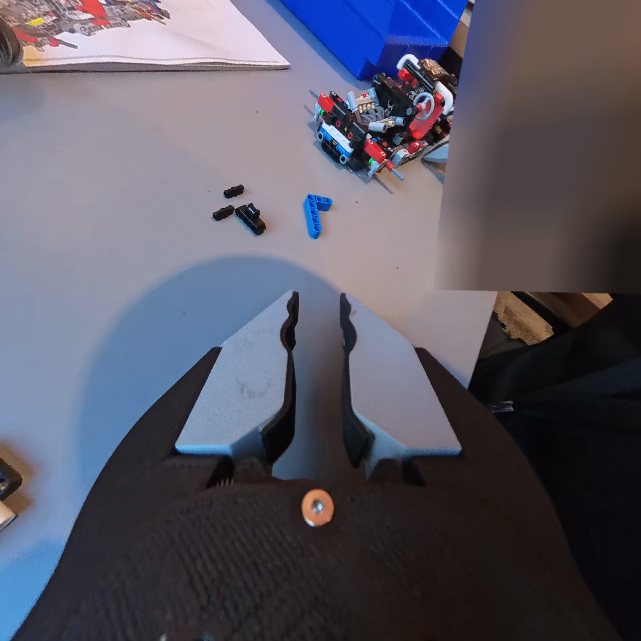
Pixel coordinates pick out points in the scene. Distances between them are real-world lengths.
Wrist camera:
point (357, 564)–point (214, 545) distance: 24 millimeters
point (357, 564) observed depth: 43 millimeters
estimated 3D distance, point (442, 419) to point (24, 220): 212 millimeters
